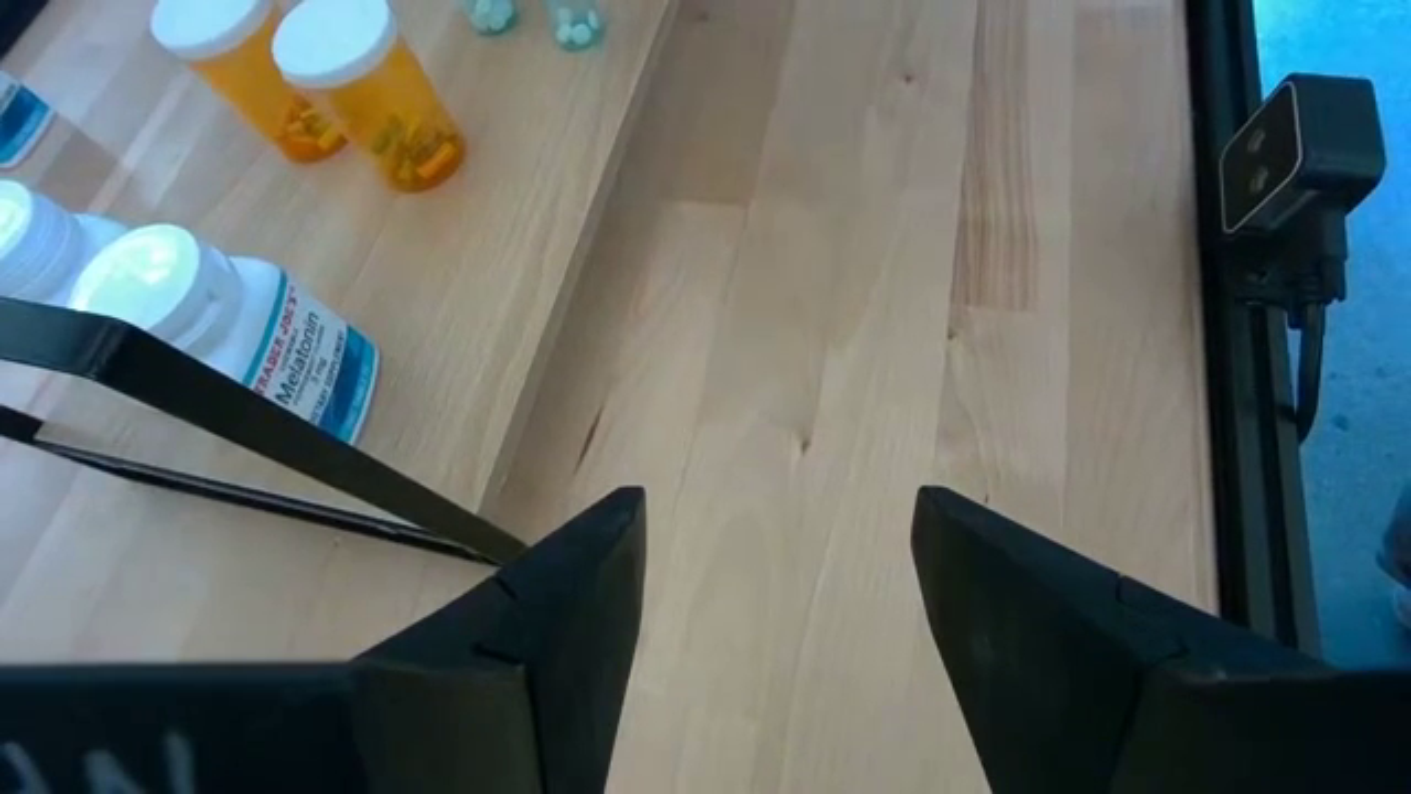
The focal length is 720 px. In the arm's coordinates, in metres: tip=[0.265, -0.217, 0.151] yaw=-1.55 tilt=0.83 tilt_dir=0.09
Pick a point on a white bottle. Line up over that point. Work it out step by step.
White bottle: pixel (212, 301)
Where the gripper would land: (781, 666)
Offset right in the image ≈ -0.154 m
Offset up in the image ≈ 0.084 m
Image right, in the arm's axes = (cos(yaw), sin(yaw)) = (cos(-1.55), sin(-1.55)) = (0.021, -1.000)
Image up, in the arm's axes = (-sin(yaw), cos(yaw)) = (1.000, 0.021)
Move = offset right × image right + offset up × image up = -0.154 × (0.021, -1.000) + 0.084 × (1.000, 0.021) = (0.081, 0.156) m
Target = tip + move = (0.265, -0.217) + (0.081, 0.156) = (0.346, -0.061) m
Length of the move = √(0.081² + 0.156²) = 0.176 m
Already lined up (within 0.02 m)? 0.176 ≥ 0.02, so no
